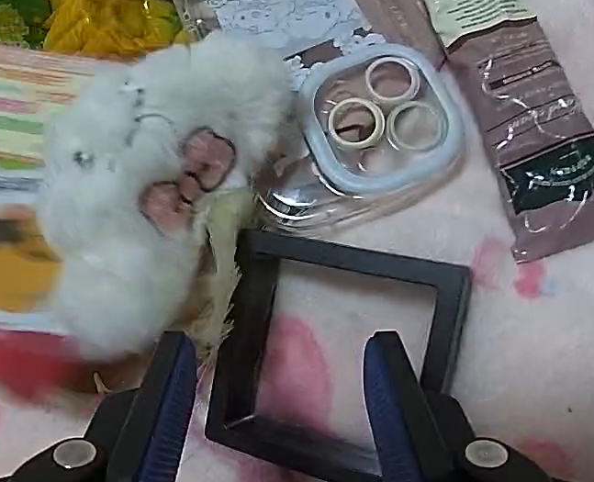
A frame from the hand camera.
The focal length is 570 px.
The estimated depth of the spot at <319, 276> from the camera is 6.7 in.
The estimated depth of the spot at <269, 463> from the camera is 6.2 in.
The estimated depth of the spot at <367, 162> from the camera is 7.0 in.
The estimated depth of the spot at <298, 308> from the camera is 6.7 in.
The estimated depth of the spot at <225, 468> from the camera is 6.4 in.
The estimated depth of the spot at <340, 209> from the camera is 6.9 in.
